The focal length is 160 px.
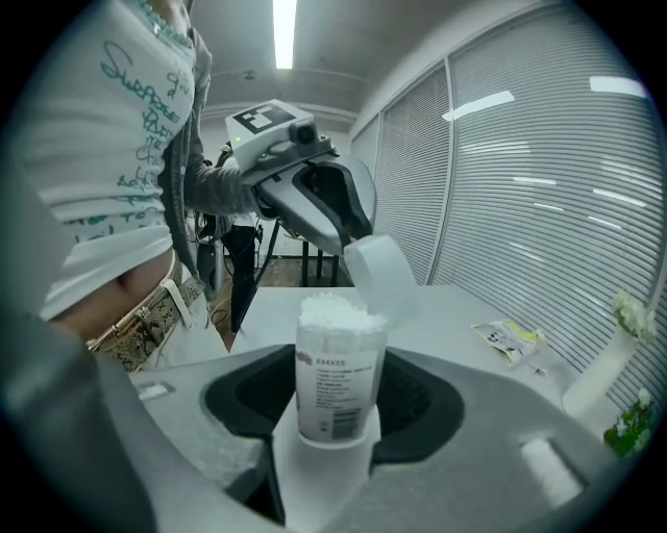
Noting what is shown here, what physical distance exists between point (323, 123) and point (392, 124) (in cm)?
195.7

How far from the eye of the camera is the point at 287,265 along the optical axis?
295.9cm

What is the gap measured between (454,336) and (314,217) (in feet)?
1.74

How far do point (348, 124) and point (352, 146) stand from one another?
605 millimetres

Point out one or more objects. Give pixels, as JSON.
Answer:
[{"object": "cotton swab container", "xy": [336, 366]}, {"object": "lid", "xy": [379, 273]}, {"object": "swabs", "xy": [338, 310]}]

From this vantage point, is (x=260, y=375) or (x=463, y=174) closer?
(x=260, y=375)

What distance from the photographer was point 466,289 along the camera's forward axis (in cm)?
74.6

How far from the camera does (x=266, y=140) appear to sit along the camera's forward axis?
0.393ft

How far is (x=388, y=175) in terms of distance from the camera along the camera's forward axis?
4.977 feet

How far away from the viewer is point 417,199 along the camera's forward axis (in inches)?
44.75

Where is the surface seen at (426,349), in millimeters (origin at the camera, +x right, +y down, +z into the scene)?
(238, 215, 342)

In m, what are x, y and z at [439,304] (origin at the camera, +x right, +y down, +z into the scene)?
(0.436, 0.160, 0.570)

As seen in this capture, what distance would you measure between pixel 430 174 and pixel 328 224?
1307 millimetres

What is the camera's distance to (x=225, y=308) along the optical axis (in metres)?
1.52

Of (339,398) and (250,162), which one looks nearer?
(339,398)

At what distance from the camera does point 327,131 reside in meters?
2.58

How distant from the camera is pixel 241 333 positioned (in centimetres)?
34.5

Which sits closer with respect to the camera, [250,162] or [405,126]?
[250,162]
